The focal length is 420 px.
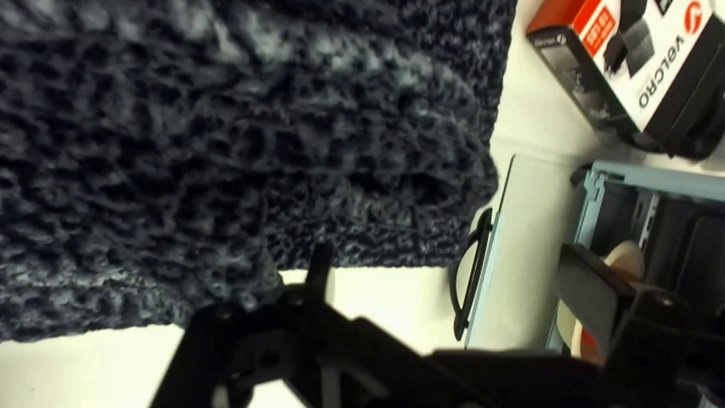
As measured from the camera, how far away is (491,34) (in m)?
0.308

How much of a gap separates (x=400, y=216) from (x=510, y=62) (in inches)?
11.13

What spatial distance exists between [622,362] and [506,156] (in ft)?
1.209

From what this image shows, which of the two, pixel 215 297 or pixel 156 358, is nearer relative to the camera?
pixel 215 297

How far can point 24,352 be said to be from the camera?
25.8 cm

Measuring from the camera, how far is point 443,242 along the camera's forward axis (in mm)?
355

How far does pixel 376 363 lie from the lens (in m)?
0.084

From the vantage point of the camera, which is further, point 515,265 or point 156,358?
point 515,265

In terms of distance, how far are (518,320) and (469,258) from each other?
116 millimetres

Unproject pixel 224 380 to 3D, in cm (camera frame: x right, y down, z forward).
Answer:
(-2.9, 3.7, 8.7)

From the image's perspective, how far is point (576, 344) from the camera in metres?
0.434

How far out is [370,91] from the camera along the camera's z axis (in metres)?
0.148

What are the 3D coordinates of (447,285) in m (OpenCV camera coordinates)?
(0.087, 0.084, 0.430)

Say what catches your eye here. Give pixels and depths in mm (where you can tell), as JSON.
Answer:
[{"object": "blanket", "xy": [198, 142]}, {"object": "lowered oven door", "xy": [526, 255], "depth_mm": 457}, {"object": "velcro box", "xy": [628, 74], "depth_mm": 410}]

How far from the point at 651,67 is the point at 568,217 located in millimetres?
174

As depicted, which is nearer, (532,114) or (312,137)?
(312,137)

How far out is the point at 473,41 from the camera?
0.303m

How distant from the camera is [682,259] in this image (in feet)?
1.756
